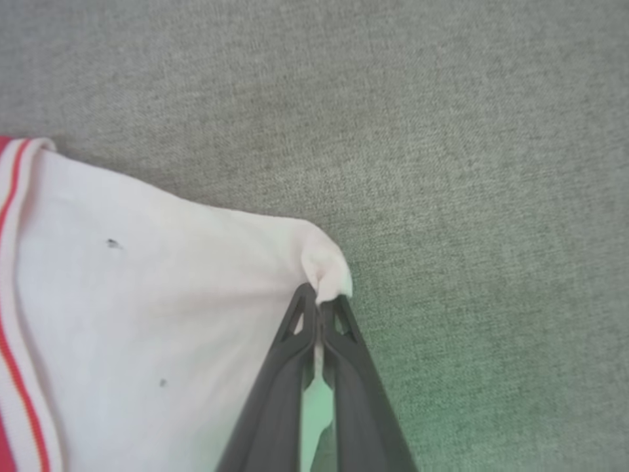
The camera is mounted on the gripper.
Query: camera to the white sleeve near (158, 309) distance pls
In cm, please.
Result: 9.9
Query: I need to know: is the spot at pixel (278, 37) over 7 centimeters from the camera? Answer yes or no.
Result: Yes.
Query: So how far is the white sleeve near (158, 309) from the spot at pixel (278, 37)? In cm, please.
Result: 9.8
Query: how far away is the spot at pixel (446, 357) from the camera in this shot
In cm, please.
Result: 10.0
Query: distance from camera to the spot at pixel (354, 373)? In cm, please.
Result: 6.5
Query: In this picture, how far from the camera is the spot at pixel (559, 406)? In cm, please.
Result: 9.8
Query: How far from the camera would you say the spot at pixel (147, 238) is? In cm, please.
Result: 10.1
